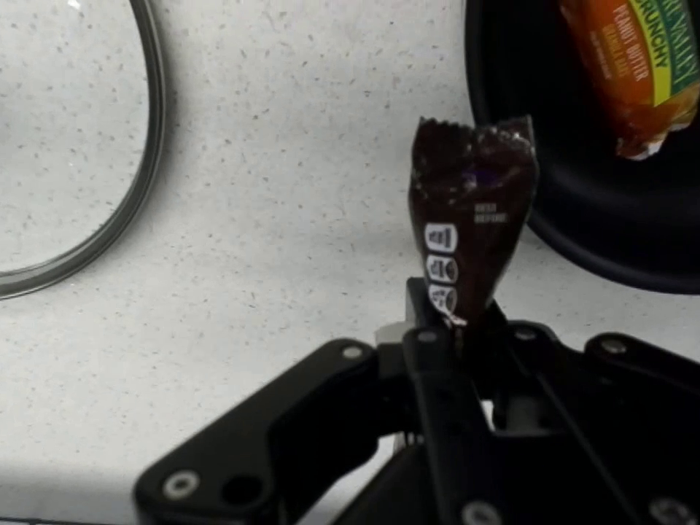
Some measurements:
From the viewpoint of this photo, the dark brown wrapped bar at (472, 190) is 0.13 m away.
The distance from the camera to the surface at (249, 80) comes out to 0.26 m.
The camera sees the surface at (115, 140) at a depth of 0.27 m.
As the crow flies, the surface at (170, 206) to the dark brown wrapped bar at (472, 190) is 0.21 m.
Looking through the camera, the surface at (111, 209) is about 0.29 m away.
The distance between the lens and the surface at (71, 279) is 0.32 m.
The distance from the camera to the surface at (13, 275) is 0.31 m.
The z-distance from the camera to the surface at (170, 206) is 0.29 m.
